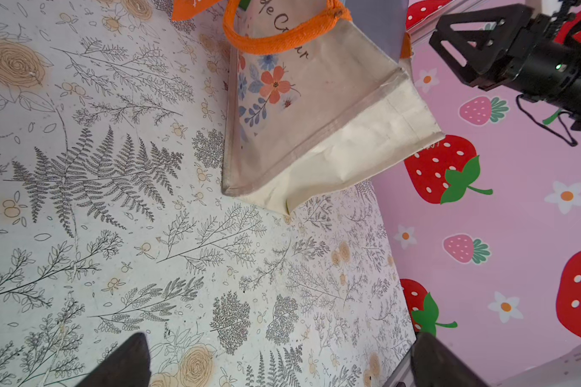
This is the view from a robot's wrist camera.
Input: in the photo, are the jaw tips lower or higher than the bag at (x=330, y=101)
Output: The jaw tips are lower in the photo.
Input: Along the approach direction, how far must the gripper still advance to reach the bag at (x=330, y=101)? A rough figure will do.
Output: 24 centimetres more.
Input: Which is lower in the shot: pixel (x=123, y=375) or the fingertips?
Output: In the shot, pixel (x=123, y=375) appears lower than the fingertips.
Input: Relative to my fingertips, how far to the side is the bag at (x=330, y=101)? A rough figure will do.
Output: Something like 5 centimetres right.
